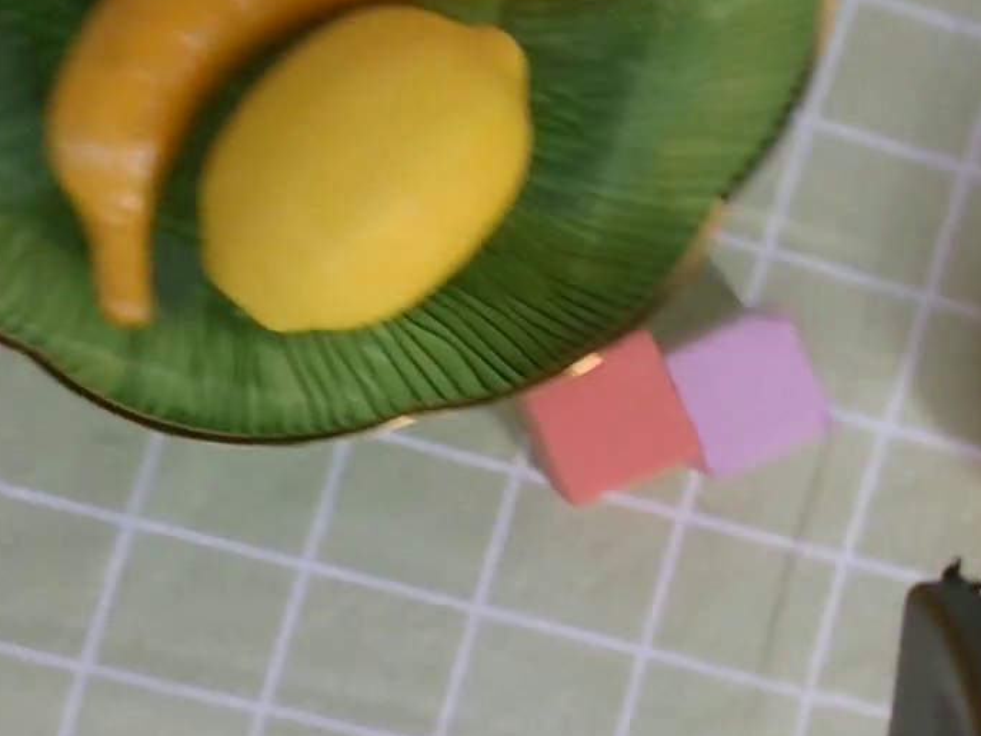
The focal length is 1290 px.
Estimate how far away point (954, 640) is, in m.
0.097
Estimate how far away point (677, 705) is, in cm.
35.3
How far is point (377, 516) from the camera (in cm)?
34.8
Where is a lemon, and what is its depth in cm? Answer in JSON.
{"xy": [367, 160], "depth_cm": 28.4}
